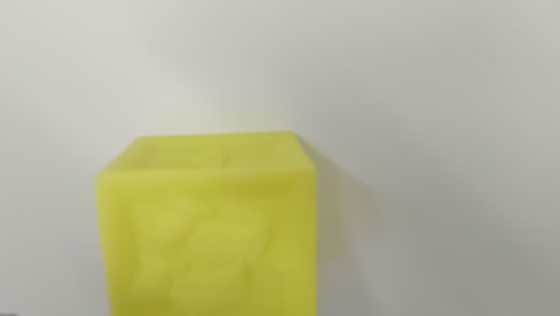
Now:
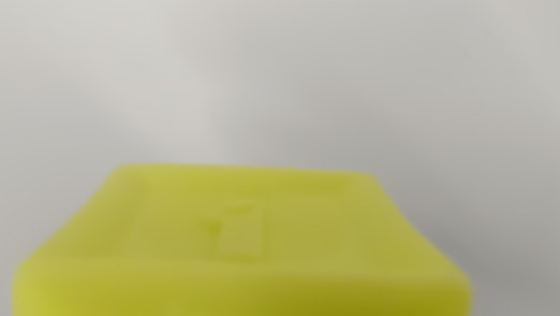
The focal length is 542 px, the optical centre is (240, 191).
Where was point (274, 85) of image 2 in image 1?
[257, 109]
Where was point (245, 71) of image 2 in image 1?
[220, 95]
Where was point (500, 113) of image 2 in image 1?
[542, 124]
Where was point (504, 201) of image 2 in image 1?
[553, 230]
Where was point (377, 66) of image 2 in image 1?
[384, 77]
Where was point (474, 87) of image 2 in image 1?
[508, 94]
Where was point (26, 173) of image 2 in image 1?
out of view
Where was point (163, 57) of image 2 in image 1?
[117, 85]
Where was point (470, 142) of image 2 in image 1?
[506, 162]
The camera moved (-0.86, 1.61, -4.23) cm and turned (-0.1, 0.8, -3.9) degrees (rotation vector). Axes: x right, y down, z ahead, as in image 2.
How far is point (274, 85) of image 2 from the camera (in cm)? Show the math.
Same point in image 1: (257, 109)
Lens distortion: small
Corrected for the turn = (257, 109) rotated by (0.1, -0.8, 3.9) degrees = (255, 109)
Shift in y = 109 − 85 = 24 px
Pixels from centre = 109 − 191 = -82 px
Depth = (focal length × move down − pixels from centre × move ahead) / shift = (542 × 1.61 − (-82) × (-4.23)) / 24 = (872.62 − 346.86) / 24 = 525.76 / 24 = 21.9 cm
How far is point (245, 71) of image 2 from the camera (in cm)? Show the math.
Same point in image 1: (220, 95)
Lens distortion: small
Corrected for the turn = (220, 95) rotated by (0.1, -0.8, 3.9) degrees = (219, 93)
Shift in x = 219 − 245 = -26 px
Pixels from centre = 219 − 240 = -21 px
Depth = (focal length × move right − pixels from centre × move ahead) / shift = (542 × (-0.86) − (-21) × (-4.23)) / (-26) = (-466.12 − 88.83) / (-26) = -554.95 / (-26) = 21.3 cm
